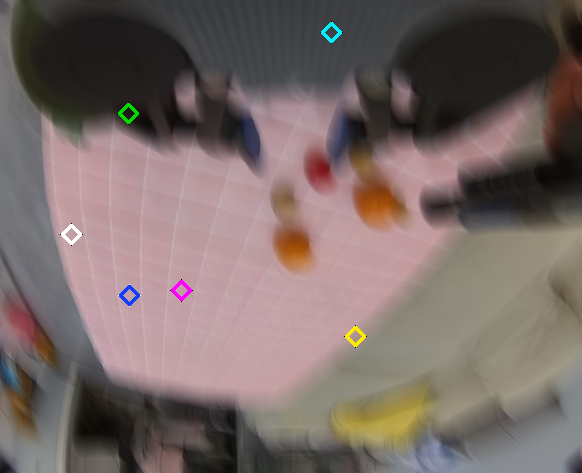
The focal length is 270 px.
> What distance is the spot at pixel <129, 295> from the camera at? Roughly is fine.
394 millimetres
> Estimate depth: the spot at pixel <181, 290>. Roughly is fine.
394 millimetres
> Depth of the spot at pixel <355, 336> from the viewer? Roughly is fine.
537 millimetres
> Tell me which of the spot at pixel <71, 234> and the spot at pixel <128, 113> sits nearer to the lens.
the spot at pixel <128, 113>
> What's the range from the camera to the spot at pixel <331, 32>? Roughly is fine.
39 millimetres
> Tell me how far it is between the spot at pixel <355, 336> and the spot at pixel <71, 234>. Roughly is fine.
558 millimetres
